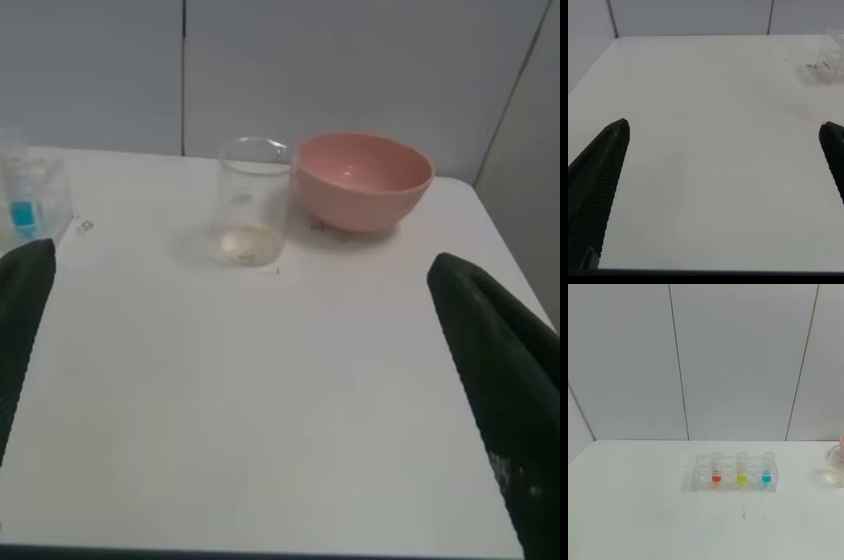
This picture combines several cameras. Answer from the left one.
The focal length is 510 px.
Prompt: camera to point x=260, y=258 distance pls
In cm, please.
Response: Approximately 52.4 cm

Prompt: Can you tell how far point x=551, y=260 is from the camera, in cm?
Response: Approximately 81.0 cm

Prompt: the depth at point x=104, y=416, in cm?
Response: Approximately 36.2 cm

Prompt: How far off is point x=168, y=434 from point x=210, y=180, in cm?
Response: Approximately 37.6 cm

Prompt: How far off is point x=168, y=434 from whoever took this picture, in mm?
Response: Approximately 360 mm

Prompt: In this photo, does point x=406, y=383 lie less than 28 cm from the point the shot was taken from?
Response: No

